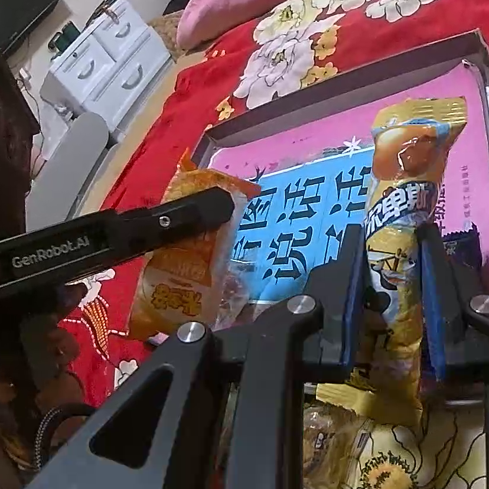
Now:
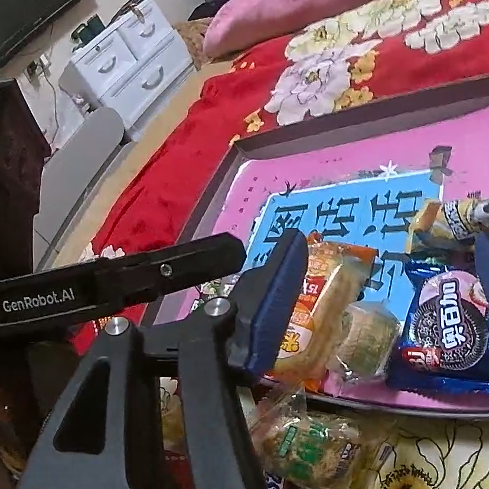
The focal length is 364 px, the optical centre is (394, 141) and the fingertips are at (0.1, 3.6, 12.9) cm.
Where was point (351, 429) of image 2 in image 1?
[322, 418]
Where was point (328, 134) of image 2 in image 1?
[293, 114]
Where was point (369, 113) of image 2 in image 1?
[331, 88]
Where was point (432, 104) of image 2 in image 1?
[392, 73]
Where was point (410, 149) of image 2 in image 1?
[372, 122]
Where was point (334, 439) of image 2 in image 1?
[306, 428]
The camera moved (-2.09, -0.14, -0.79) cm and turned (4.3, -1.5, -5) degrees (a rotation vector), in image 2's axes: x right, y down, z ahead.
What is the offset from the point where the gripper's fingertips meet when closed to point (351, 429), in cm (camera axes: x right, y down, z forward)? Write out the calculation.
Match in image 1: (322, 418)
Lens distortion: too large to triangulate
Estimated depth ≈ 12.9 cm
Right of the camera ≈ -2.0 cm
Down from the camera ≈ 13.4 cm
Offset = (right, down, depth) - fingertips = (-2.0, 13.4, 12.9) - (0.1, 3.6, 12.9) = (-2.1, 9.8, 0.0) cm
Between the fingers? no
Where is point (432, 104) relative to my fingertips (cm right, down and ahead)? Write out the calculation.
Match in image 1: (392, 73)
Lens distortion: small
Without the rotation = (392, 73) rotated by (-4.3, 1.5, 5) degrees = (406, 101)
Parallax in x = 406 - 432 = -26 px
Pixels from centre = 406 - 394 = 12 px
Depth = (focal length × move right - pixels from centre × move ahead) / parallax = (364 × (-2.09) - 12 × (-0.79)) / (-26) = (-760.76 - (-9.48)) / (-26) = -751.28 / (-26) = 28.9 cm
Right of the camera = (x - centre x) × depth / focal length = (432 - 394) × 28.9 / 364 = 3.0 cm
Down from the camera = (y - centre y) × depth / focal length = (104 - 141) × 28.9 / 364 = -2.9 cm
Offset = (right, down, depth) - fingertips = (3.0, -2.9, 28.9) - (0.1, 3.6, 12.9) = (2.9, -6.5, 16.0) cm
Between the fingers? no
